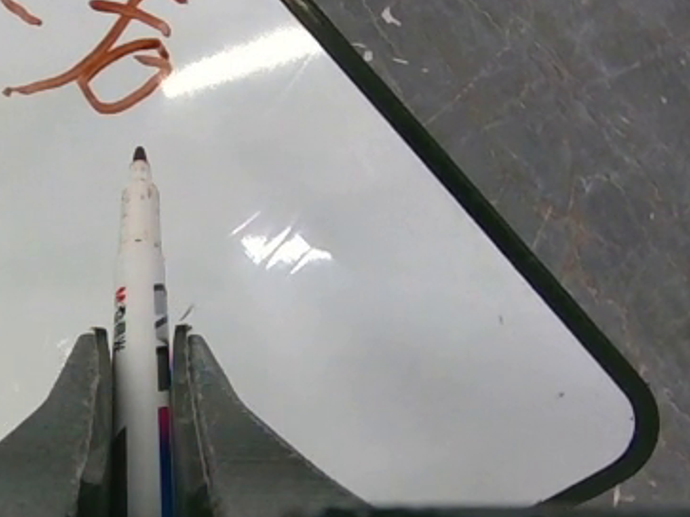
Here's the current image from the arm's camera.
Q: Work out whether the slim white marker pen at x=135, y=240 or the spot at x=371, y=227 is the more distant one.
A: The spot at x=371, y=227 sits farther back.
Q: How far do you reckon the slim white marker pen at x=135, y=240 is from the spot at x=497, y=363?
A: approx 11.3 cm
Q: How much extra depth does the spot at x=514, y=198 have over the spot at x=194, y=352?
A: That's about 29.9 cm.
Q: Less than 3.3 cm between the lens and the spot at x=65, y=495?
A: no
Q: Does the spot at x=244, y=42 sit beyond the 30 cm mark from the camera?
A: no
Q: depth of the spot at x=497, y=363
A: Its depth is about 23.0 cm.
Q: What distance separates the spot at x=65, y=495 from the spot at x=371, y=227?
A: ~15.7 cm
